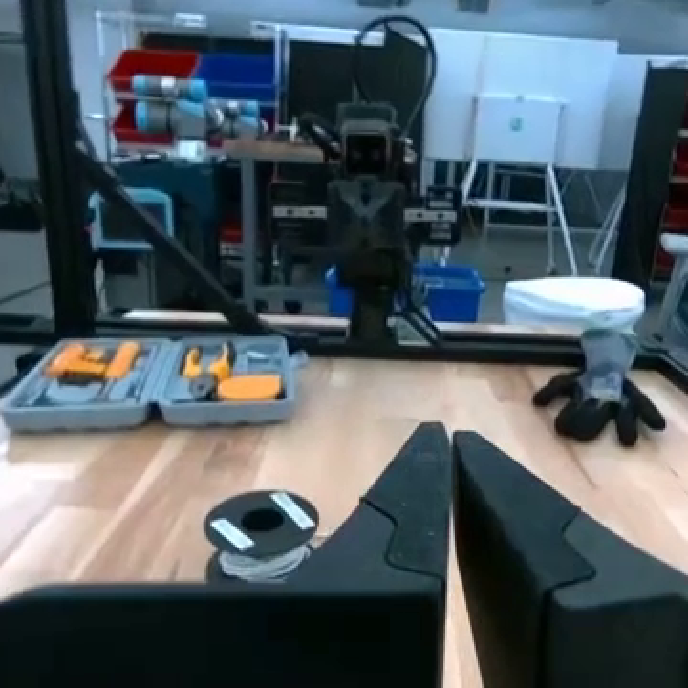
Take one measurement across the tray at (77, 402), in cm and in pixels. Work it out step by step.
True size ≈ 12.2 cm
Opposite edges: (17, 386), (156, 382)
Size in pixels = √((156 − 17)² + (386 − 382)²) = 139 px
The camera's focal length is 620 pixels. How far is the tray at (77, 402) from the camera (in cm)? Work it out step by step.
Depth = focal length × true size / size in pixels = 620 × 12.2 / 139 = 54.4 cm
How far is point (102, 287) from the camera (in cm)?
258.7
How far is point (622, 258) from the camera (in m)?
4.48
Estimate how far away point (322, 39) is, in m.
3.93
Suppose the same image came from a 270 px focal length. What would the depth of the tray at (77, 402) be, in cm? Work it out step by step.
Depth = focal length × true size / size in pixels = 270 × 12.2 / 139 = 23.7 cm
